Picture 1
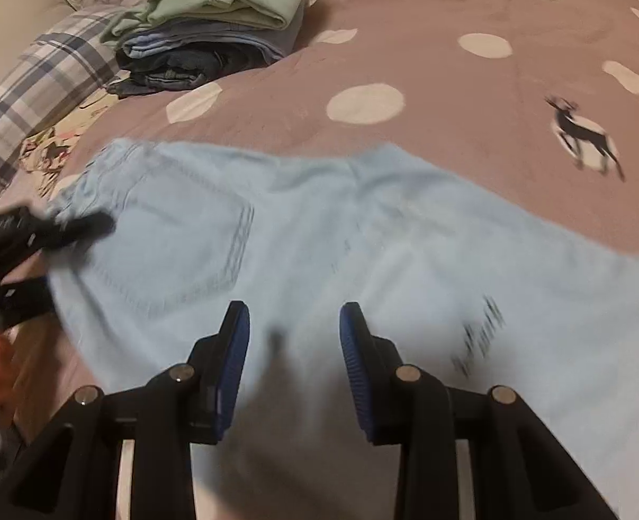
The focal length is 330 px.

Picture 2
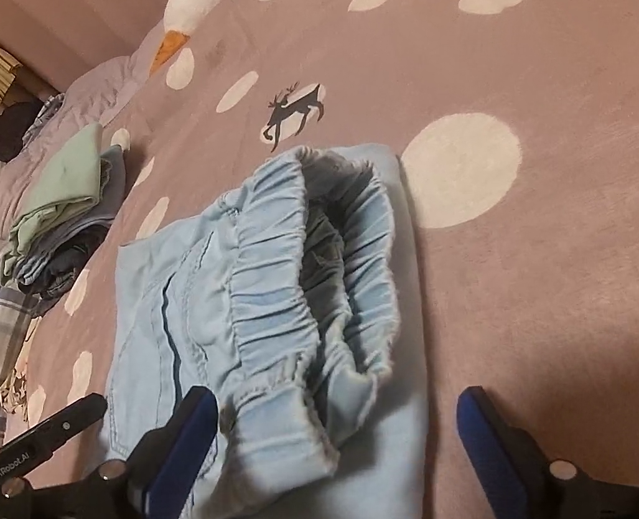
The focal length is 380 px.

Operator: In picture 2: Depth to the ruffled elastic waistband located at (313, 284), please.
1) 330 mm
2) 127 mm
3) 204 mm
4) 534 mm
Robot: 2)
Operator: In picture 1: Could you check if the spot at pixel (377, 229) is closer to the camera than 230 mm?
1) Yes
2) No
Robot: 1)
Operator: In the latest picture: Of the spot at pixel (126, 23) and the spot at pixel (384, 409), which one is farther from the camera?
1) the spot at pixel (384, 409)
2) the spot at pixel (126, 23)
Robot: 2)
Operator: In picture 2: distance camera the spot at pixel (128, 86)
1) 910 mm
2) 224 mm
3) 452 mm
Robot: 1)
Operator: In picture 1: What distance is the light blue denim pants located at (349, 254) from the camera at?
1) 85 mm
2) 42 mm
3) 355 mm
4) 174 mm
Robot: 4)
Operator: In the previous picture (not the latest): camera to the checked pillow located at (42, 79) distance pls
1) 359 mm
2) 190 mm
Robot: 1)
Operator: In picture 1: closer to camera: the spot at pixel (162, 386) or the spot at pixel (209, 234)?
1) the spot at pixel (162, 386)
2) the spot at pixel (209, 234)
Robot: 1)
